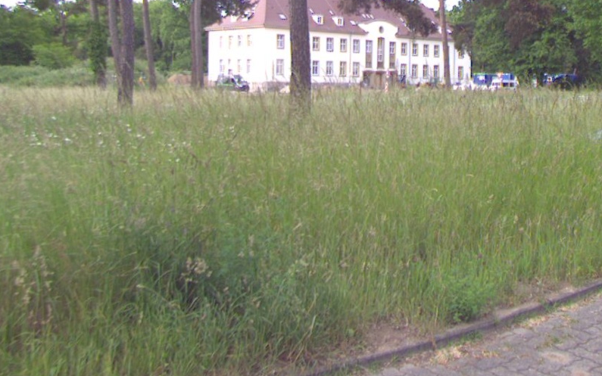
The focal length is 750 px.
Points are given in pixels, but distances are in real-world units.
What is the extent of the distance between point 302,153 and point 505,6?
965cm

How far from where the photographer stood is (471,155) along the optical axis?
6.06m

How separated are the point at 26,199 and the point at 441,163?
315 cm

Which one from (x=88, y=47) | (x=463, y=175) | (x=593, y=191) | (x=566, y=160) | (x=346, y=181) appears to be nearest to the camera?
(x=346, y=181)

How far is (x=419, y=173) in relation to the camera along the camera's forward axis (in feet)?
18.6

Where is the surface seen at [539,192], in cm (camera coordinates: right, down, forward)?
(179, 4, 557)

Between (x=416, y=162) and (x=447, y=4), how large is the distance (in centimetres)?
6314

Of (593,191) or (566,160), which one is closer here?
(593,191)

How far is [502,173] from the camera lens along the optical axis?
573cm

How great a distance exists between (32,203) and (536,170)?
3599 millimetres

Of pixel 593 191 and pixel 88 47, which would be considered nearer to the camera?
pixel 593 191

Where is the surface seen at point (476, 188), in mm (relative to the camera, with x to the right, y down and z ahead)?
(1305, 3, 5529)

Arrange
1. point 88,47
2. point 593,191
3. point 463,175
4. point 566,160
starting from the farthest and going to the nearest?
point 88,47, point 566,160, point 593,191, point 463,175

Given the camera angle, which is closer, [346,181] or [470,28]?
[346,181]

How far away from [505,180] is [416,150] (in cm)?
80

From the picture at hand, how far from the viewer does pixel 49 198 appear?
4419 mm

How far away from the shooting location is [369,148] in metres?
5.60

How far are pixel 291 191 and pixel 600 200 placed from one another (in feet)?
8.25

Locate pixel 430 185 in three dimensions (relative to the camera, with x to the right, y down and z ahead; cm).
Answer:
(92, -2, 531)

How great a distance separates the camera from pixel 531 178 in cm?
578

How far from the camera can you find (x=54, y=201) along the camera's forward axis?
475 centimetres

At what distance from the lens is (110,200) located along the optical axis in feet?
17.1

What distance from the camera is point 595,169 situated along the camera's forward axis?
20.0ft
